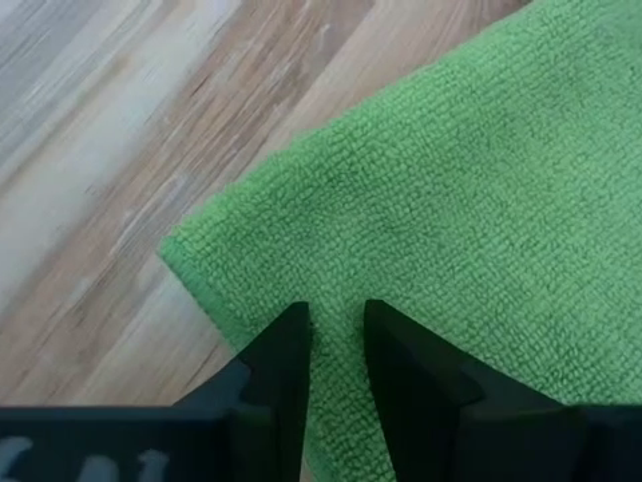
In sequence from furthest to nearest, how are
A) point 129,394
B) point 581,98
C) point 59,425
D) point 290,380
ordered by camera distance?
point 581,98 > point 129,394 > point 290,380 > point 59,425

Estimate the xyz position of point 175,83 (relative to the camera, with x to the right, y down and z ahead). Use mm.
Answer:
(-42, -45, 122)

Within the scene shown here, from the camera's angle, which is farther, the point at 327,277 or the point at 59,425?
the point at 327,277

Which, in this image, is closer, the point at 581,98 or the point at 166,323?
the point at 166,323

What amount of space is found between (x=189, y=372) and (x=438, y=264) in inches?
2.69

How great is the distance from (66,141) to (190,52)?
44 millimetres

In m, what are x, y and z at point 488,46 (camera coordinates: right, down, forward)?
(0.047, -0.055, 0.126)

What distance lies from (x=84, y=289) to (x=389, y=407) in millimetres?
80

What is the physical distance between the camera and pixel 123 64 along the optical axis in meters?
0.122

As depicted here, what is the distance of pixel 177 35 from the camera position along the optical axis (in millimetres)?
126

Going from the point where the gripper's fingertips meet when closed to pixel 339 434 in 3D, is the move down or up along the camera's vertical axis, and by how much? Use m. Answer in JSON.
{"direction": "down", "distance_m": 0.025}

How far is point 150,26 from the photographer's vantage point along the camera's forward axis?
0.126 m

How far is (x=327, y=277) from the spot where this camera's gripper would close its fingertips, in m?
0.012

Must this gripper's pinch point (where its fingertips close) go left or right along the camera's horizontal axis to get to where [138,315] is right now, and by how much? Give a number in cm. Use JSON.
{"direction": "left", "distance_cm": 5.0}

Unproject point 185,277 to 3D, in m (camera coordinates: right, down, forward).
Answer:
(-0.032, 0.009, 0.100)

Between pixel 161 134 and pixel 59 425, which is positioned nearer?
pixel 59 425

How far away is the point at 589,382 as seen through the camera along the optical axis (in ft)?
0.359

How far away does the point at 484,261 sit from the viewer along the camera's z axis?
11.4 cm

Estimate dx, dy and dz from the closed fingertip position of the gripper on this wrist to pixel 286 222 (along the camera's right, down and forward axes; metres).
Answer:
(-0.011, -0.025, -0.003)

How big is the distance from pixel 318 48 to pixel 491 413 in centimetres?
11.0

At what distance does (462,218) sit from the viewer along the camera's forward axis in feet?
0.381

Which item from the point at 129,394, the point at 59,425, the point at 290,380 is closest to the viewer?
the point at 59,425

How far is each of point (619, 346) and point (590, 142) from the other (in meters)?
0.055

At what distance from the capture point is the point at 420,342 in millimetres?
81

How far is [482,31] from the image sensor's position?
132 mm

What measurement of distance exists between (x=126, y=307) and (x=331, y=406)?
0.057 meters

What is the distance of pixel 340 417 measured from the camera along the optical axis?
0.102 metres
